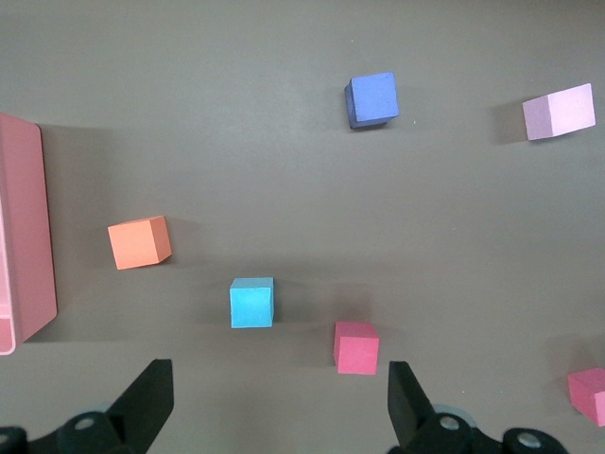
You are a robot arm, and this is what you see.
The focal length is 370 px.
- Need to know: does aligning with the sky-blue block at [250, 293] require a leftward move of the jaws?
- yes
- Distance the end effector must still advance to come level with the sky-blue block at [250, 293]? Use a full sentence.
- Depth-wise, along the approach, the sky-blue block at [250, 293] lies in front of the fingers by 358 millimeters.
- Which way is the resting blue cube at [371, 95], left or right of the gripper jaws? Use a full sentence.
- In the photo, the resting blue cube at [371, 95] is found to the right of the gripper.
- left/right distance from the fingertips to the red block at [355, 340]
Use a full sentence.
- Lining my fingers up with the red block at [355, 340] takes a sideways move of 85 millimeters right.
- To aim at the resting blue cube at [371, 95], must I shift up or down in what my camera sees? Use a full sentence.
- To point straight at the resting blue cube at [371, 95], the robot's hand shifts in its camera picture up.
- Suppose you drive the end effector forward by 170 millimeters. Would you still come up short of the resting blue cube at [371, 95]?
- yes
